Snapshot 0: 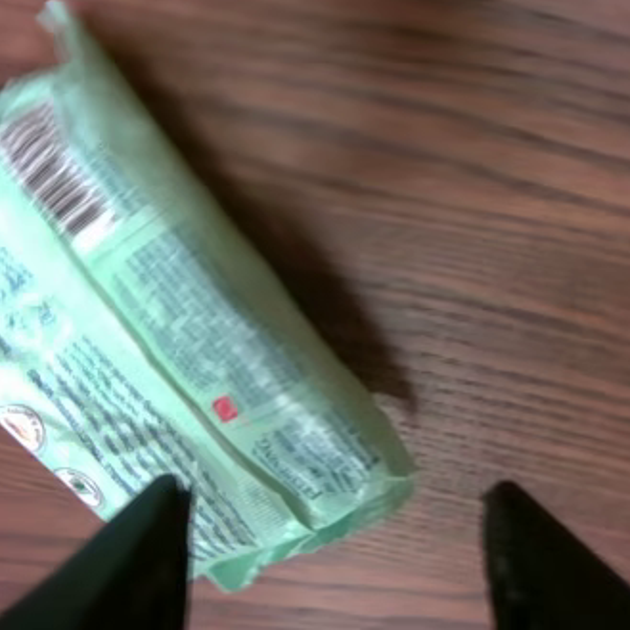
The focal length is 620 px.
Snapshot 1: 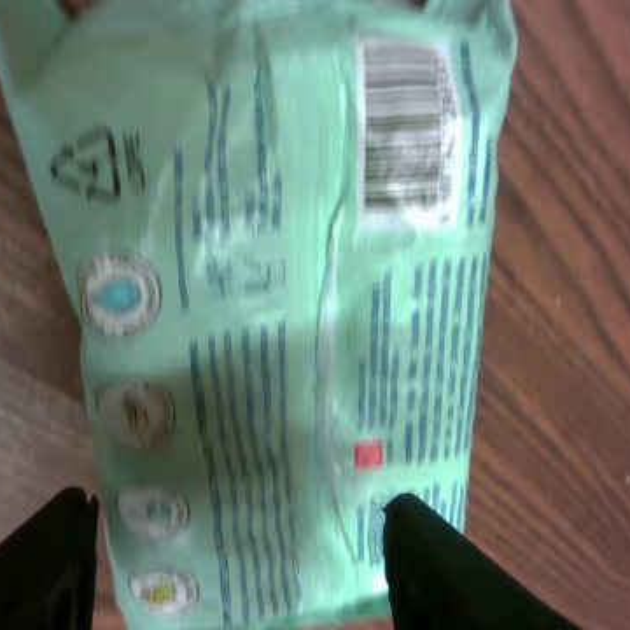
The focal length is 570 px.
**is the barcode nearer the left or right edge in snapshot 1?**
right

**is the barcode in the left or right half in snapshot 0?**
left

